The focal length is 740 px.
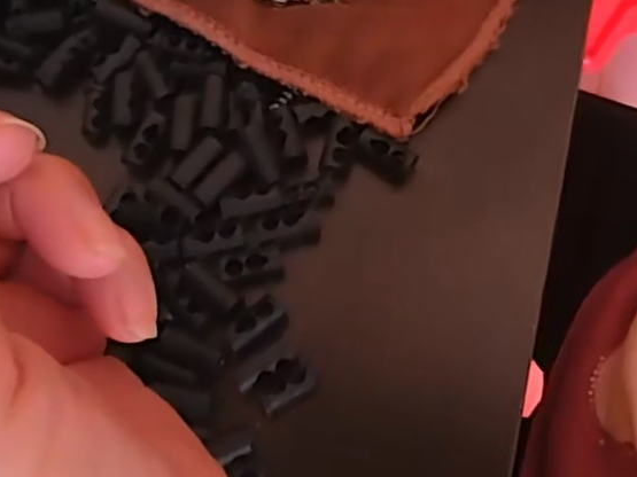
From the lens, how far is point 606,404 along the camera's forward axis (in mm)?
319

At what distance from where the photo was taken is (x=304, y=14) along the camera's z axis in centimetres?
23.2

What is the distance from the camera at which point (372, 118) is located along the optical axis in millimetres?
220

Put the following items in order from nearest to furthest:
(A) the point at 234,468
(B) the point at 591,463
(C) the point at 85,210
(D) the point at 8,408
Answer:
(D) the point at 8,408 < (C) the point at 85,210 < (A) the point at 234,468 < (B) the point at 591,463

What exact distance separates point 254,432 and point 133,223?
0.229 ft

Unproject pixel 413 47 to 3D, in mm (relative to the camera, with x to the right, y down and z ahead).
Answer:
(29, -59, 226)

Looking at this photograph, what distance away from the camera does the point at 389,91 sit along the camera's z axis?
221 mm

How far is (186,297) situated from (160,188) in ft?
0.11

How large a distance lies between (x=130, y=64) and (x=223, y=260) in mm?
71

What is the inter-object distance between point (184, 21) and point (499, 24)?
101mm

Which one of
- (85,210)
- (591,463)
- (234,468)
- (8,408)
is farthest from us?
(591,463)

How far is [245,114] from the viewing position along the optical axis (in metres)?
0.23

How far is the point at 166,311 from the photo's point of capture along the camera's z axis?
0.677 feet

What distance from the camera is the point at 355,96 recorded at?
0.22m

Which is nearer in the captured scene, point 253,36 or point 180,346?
point 180,346

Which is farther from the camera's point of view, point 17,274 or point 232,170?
point 232,170

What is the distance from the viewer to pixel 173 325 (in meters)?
0.20

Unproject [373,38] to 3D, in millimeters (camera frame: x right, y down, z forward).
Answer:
(17, -62, 227)

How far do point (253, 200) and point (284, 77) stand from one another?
3.9 centimetres

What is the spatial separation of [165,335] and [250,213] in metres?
0.04

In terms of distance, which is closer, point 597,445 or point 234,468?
point 234,468

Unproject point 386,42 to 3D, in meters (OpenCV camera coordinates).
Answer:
(0.021, -0.060, 0.226)

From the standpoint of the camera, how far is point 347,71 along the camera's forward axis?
0.22 meters
